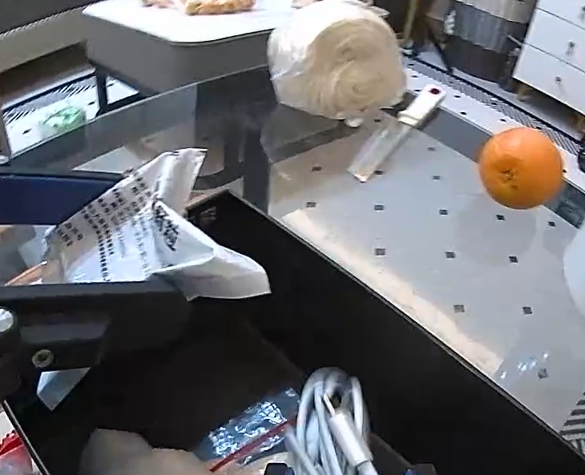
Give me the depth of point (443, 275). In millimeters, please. 289 mm from the camera.
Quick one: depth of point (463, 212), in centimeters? Maybe 34.3 cm.
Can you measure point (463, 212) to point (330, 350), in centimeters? About 19.8 cm apart.
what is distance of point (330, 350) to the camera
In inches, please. Roughly 7.5 in.
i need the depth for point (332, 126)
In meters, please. Maybe 0.420 m.
